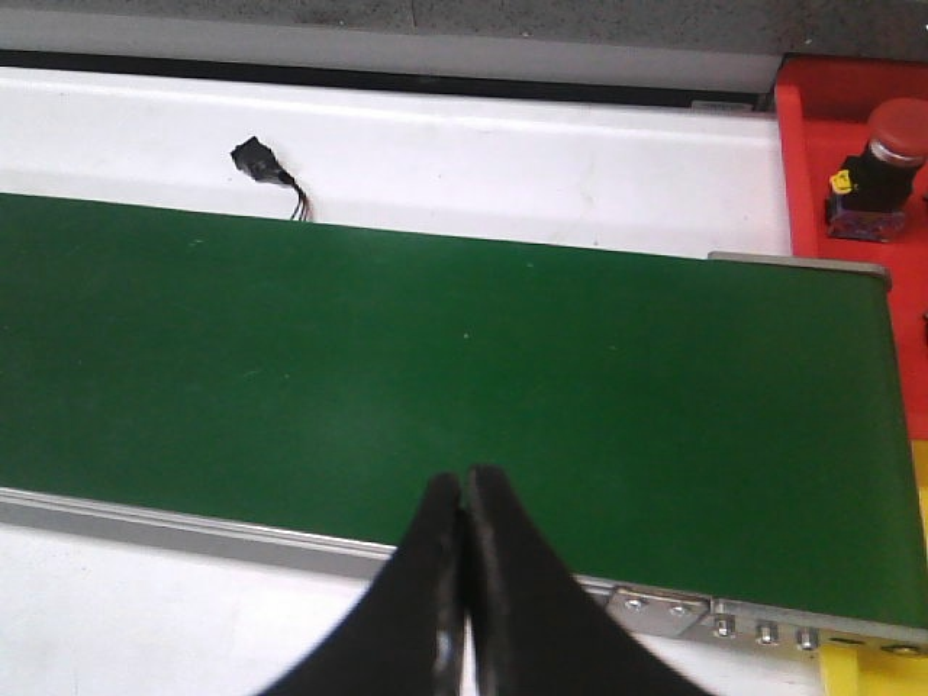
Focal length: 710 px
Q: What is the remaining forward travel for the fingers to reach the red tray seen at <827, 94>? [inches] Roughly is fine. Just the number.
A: 14
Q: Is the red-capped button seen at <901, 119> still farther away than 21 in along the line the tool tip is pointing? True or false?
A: False.
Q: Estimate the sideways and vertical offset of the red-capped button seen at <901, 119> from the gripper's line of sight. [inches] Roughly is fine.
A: 8 to the right, 2 up
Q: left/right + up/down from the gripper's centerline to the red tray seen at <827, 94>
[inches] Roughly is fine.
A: 9 to the right, 2 up
